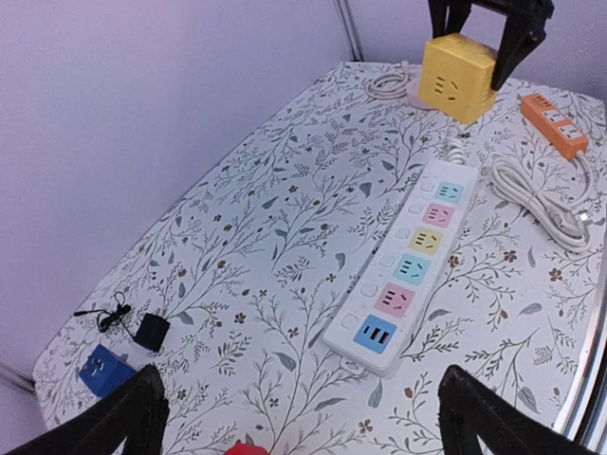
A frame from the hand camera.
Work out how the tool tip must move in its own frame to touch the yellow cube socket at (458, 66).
Right 12.6 centimetres, up 10.9 centimetres, forward 18.9 centimetres
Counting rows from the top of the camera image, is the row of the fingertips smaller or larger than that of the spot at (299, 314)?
Larger
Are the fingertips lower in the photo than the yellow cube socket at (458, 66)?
Yes
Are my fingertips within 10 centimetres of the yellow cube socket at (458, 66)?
No
